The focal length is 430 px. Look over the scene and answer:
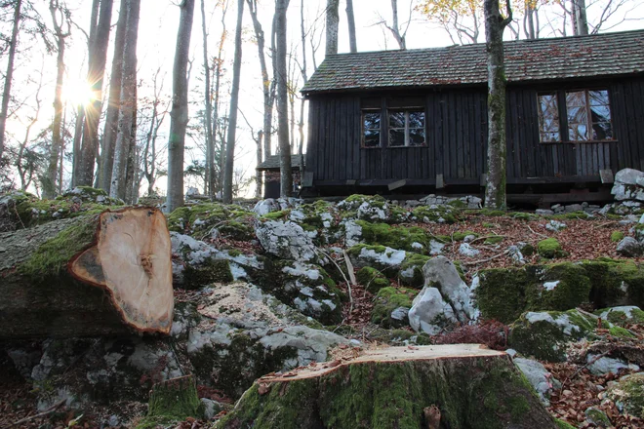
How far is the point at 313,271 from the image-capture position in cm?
585

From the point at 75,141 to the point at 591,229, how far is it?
2045 cm

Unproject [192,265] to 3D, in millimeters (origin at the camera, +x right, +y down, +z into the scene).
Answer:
(-1571, 622, 5230)

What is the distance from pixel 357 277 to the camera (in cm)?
679

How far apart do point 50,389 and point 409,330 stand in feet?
11.4

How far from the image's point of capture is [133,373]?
3533 millimetres

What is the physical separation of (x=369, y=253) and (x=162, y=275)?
13.5 ft

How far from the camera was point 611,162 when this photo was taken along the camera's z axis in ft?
42.5

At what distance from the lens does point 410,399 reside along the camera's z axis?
2148mm

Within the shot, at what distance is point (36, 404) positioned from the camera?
11.2 ft

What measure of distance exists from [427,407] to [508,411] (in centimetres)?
45

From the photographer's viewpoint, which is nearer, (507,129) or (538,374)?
(538,374)

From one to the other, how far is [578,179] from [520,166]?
164 cm

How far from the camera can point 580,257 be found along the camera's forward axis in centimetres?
663

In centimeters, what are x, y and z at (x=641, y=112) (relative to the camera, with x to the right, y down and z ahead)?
(966, -308, 1302)

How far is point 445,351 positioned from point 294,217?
6.68m

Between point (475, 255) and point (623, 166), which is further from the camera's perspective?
point (623, 166)

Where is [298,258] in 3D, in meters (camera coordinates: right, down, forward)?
(-0.36, 0.66, 6.44)

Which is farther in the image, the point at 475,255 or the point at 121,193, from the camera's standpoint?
the point at 121,193

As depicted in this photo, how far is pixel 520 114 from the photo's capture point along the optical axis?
44.5 ft

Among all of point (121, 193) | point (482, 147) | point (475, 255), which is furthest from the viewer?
point (482, 147)

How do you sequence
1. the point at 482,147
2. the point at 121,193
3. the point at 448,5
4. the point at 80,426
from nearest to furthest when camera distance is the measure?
the point at 80,426
the point at 121,193
the point at 482,147
the point at 448,5

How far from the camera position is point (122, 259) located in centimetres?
338
